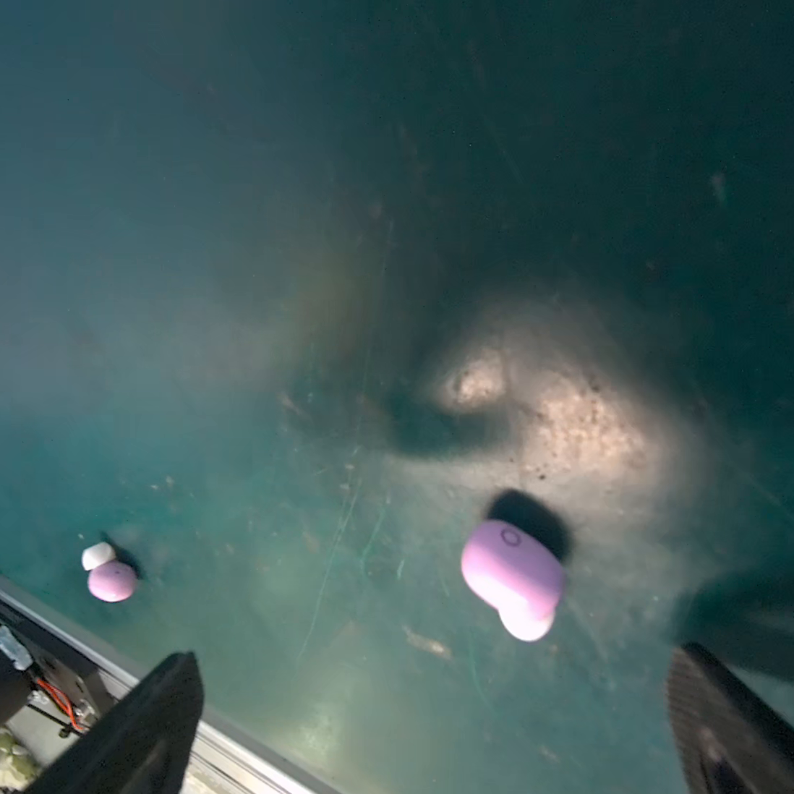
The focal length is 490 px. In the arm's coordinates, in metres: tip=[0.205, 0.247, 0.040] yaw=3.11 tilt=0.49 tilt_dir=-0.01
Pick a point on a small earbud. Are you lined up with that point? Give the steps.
Small earbud: pixel (111, 578)
Spot straight below the gripper: (479, 568)
Gap right in the picture ≈ -0.163 m
Gap up in the picture ≈ -0.072 m
Picture right, in the arm's axes = (cos(yaw), sin(yaw)) = (cos(3.11), sin(3.11)) = (-1.000, 0.032)
Picture up, in the arm's axes = (-sin(yaw), cos(yaw)) = (-0.032, -1.000)
Move = gap right × picture right + gap up × picture up = -0.163 × (-1.000, 0.032) + (-0.072) × (-0.032, -1.000) = (0.165, 0.067) m
Goal = tip + move = (0.205, 0.247) + (0.165, 0.067) = (0.370, 0.314) m
Distance to move = √(0.165² + 0.067²) = 0.178 m
Lined up (within 0.02 m)? 0.178 ≥ 0.02, so no
